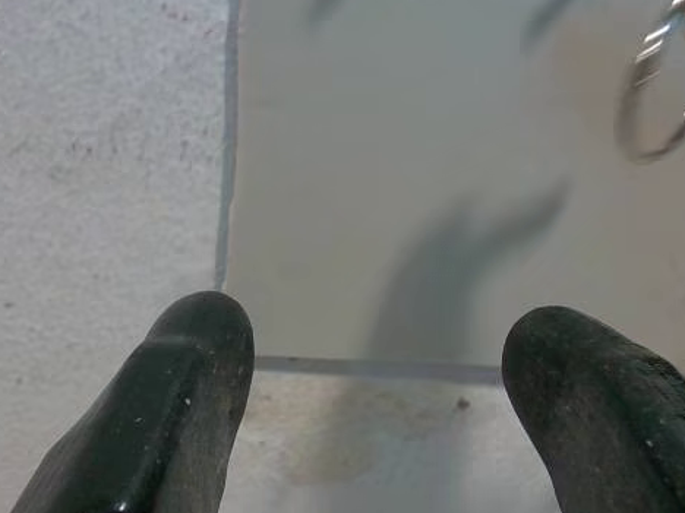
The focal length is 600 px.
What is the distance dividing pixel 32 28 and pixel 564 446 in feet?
0.603

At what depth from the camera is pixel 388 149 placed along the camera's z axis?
200 mm

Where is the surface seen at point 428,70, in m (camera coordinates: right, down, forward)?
(0.028, -0.060, 0.192)

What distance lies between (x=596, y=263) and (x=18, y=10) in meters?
0.212

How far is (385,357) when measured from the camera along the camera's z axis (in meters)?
0.228

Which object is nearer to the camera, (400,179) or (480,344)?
(400,179)

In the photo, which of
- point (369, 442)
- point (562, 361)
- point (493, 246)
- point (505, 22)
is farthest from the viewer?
point (369, 442)

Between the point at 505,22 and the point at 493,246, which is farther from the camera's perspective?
the point at 493,246

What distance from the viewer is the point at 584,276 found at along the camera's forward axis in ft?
0.737

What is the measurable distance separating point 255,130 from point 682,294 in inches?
6.91

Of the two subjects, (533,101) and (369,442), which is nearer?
(533,101)

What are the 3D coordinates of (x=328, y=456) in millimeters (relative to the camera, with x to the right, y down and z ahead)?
(-6, 83, 243)

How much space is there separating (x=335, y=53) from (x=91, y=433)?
0.153 metres

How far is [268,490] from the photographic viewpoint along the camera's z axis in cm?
24.4

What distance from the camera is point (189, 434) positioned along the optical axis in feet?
0.218

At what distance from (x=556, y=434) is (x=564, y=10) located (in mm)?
152

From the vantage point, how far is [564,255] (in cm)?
22.1

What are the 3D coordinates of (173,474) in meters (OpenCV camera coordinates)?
(-0.018, 0.023, 0.062)

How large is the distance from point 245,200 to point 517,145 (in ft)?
0.310

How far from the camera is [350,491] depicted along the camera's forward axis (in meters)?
0.250

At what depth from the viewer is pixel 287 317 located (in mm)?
218

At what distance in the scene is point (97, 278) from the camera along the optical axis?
206 mm

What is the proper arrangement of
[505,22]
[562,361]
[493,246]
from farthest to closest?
[493,246] > [505,22] > [562,361]
